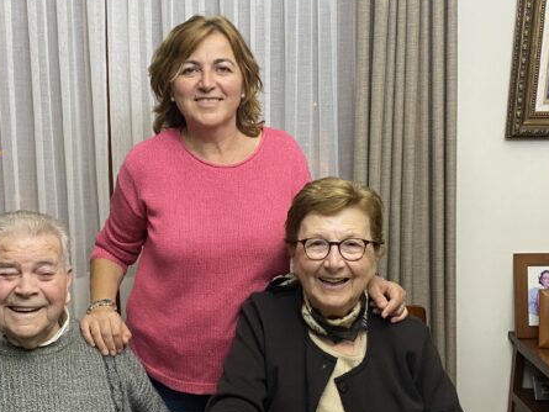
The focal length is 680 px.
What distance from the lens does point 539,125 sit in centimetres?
249

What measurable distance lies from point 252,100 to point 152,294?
0.58 metres

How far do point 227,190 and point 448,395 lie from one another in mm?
719

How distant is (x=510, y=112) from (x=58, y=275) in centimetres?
173

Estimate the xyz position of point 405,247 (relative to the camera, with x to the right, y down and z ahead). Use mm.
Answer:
(450, 145, 2363)

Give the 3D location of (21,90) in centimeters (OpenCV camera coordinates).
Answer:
(-85, -38, 227)

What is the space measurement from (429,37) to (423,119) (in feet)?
0.86

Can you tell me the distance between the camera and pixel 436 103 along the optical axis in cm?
231

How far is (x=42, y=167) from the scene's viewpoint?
2.27 m

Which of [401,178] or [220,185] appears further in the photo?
[401,178]

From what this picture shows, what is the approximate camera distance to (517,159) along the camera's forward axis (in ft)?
8.34

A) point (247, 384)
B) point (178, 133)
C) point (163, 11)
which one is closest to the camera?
point (247, 384)

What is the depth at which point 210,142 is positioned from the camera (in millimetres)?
1778

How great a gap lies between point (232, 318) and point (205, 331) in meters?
0.08

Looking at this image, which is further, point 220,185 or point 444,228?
point 444,228

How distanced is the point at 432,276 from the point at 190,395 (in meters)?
1.04

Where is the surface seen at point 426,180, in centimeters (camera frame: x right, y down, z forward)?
(52, -8, 236)

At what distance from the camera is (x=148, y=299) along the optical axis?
176 centimetres

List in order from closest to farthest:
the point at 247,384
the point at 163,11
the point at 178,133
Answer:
the point at 247,384, the point at 178,133, the point at 163,11

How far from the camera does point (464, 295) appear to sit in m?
2.58

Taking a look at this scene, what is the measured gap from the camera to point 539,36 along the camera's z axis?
2.43m

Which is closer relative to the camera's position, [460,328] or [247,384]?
[247,384]

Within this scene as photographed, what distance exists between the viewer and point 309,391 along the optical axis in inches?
57.5
